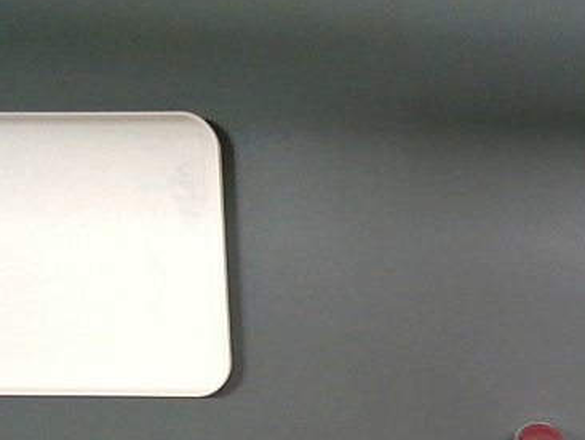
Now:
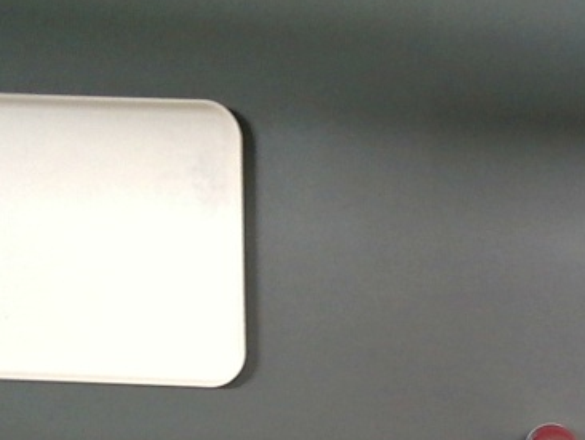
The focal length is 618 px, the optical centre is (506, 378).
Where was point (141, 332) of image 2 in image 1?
[127, 344]
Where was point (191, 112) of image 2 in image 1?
[169, 124]
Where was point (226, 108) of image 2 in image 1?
[203, 118]
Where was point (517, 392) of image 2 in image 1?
[502, 392]
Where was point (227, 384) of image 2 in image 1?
[214, 393]
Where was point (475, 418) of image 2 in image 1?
[461, 419]
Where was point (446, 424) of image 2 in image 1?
[433, 426]
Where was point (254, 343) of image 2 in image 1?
[239, 351]
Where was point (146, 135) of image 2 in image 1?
[125, 148]
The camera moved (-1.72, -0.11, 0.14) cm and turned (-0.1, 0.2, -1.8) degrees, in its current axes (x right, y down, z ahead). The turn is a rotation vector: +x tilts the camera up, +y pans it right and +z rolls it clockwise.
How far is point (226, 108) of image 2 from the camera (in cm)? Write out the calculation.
Same point in image 1: (203, 118)
Lens distortion: small
Corrected for the turn = (203, 118) rotated by (0.1, -0.2, 1.8) degrees = (208, 107)
Shift in x = 208 - 226 = -18 px
Pixels from centre = 208 - 506 = -298 px
Depth = (focal length * move right - pixels from centre * move ahead) / shift = (618 * (-1.72) - (-298) * 0.14) / (-18) = (-1062.96 - (-41.72)) / (-18) = -1021.24 / (-18) = 56.7 cm
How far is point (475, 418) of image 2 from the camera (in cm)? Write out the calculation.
Same point in image 1: (461, 419)
Lens distortion: small
Corrected for the turn = (461, 419) rotated by (0.1, -0.2, 1.8) degrees = (458, 416)
Shift in x = 458 - 475 = -17 px
Pixels from centre = 458 - 506 = -48 px
Depth = (focal length * move right - pixels from centre * move ahead) / shift = (618 * (-1.72) - (-48) * 0.14) / (-17) = (-1062.96 - (-6.72)) / (-17) = -1056.24 / (-17) = 62.1 cm
